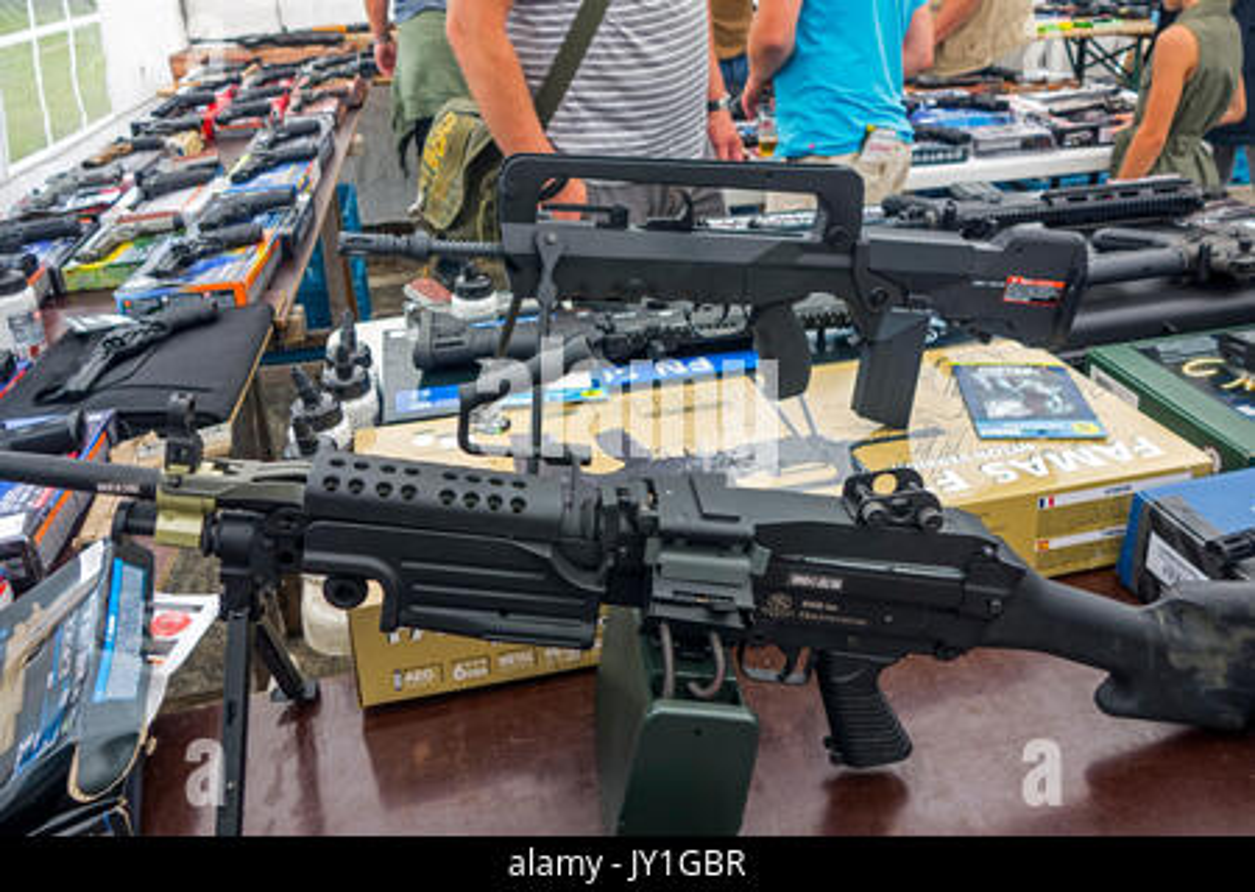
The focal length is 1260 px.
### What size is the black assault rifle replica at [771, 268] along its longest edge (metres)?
about 0.722 metres

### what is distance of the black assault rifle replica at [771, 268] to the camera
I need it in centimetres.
about 121.4 centimetres

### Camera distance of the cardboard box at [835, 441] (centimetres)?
about 134.2 centimetres

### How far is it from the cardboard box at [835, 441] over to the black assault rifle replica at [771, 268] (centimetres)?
about 22.5 centimetres

